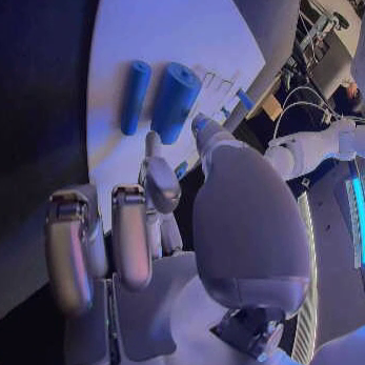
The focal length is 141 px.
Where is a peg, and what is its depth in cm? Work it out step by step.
Location: (135, 95)
Opposite edges: (125, 133), (143, 62)
Apparent size = √((143 − 125)² + (133 − 62)²) = 73 px
Physical size ≈ 4.7 cm
Distance from the camera = focal length × physical size ÷ apparent size = 141 × 4.7 ÷ 73 = 9.1 cm
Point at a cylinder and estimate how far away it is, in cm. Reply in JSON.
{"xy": [175, 102], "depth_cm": 10.9}
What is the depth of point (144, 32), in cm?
7.5
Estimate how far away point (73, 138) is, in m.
0.090
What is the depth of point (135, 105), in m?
0.094
